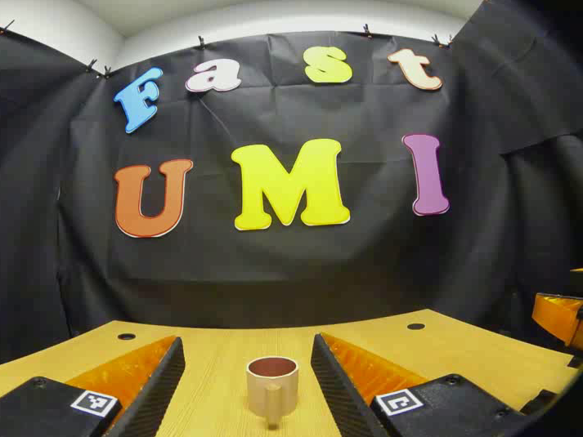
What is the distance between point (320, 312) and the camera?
68.3 centimetres

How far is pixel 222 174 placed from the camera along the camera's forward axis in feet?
2.401

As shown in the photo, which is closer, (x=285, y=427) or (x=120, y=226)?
(x=285, y=427)

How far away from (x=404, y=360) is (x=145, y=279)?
28.03 inches

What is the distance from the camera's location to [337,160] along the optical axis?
2.419 ft

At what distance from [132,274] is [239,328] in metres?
0.374

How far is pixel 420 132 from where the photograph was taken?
747mm

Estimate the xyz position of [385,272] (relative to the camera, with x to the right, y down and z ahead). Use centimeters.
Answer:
(27.7, 17.1, 71.0)

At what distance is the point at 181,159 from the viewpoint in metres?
0.725

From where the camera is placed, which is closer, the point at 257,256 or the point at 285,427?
the point at 285,427

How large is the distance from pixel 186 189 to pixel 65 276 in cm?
55.2

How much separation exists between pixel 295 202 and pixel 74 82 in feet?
3.506

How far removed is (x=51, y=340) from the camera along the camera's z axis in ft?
1.600

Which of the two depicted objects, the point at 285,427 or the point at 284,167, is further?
the point at 284,167

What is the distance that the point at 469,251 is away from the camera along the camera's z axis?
0.670 meters

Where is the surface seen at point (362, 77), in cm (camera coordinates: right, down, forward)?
(27.8, -57.9, 79.7)

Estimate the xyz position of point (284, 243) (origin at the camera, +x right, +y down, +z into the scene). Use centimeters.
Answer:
(-1.7, 7.4, 69.4)

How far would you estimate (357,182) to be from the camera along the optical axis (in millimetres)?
724

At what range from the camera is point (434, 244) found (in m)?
0.707

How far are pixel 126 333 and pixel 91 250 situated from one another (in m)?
0.349

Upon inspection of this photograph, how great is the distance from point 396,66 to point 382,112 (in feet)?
1.091
